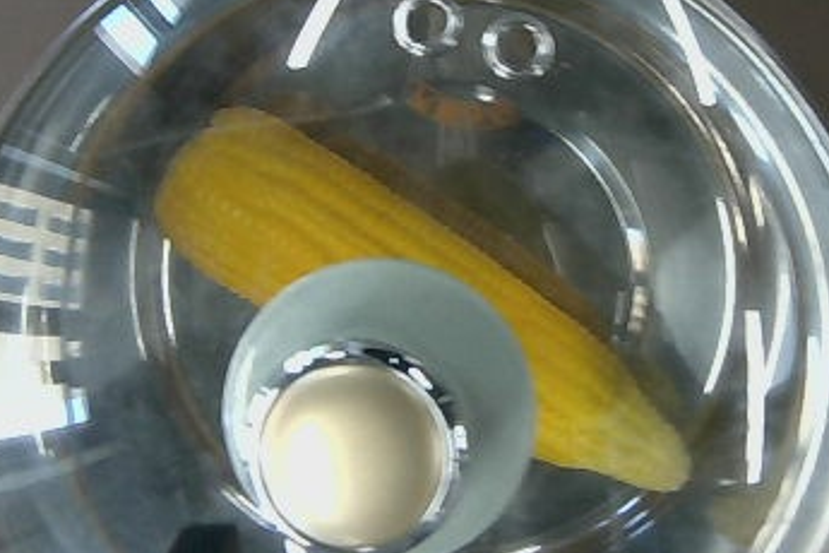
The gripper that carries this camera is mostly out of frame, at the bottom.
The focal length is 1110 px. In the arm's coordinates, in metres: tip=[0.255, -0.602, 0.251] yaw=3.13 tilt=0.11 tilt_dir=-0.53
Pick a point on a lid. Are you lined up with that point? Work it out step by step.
Lid: pixel (561, 453)
Going straight down, the gripper lands at: (586, 299)
Offset right in the picture: about -0.008 m
Offset up in the picture: about -0.044 m
Picture right, in the arm's axes = (cos(yaw), sin(yaw)) = (cos(3.13), sin(3.13)) = (-1.000, 0.012)
Picture up, in the arm's axes = (-sin(yaw), cos(yaw)) = (-0.012, -1.000)
Move = offset right * picture right + offset up * picture up = -0.008 * (-1.000, 0.012) + (-0.044) * (-0.012, -1.000) = (0.009, 0.044) m
New position = tip + move = (0.255, -0.602) + (0.009, 0.044) = (0.264, -0.558) m
Distance to move = sqrt(0.009^2 + 0.044^2) = 0.045 m
Lined up (within 0.02 m)? 0.045 >= 0.02, so no
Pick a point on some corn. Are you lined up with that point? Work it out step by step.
Corn: pixel (260, 207)
Going straight down, the gripper lands at: (586, 299)
Offset right in the picture: about -0.094 m
Offset up in the picture: about 0.031 m
Picture right, in the arm's axes = (cos(yaw), sin(yaw)) = (cos(3.13), sin(3.13)) = (-1.000, 0.012)
Picture up, in the arm's axes = (-sin(yaw), cos(yaw)) = (-0.012, -1.000)
Move = offset right * picture right + offset up * picture up = -0.094 * (-1.000, 0.012) + 0.031 * (-0.012, -1.000) = (0.094, -0.032) m
New position = tip + move = (0.255, -0.602) + (0.094, -0.032) = (0.349, -0.634) m
Distance to move = sqrt(0.094^2 + (-0.032)^2) = 0.099 m
Lined up (within 0.02 m)? 0.099 >= 0.02, so no
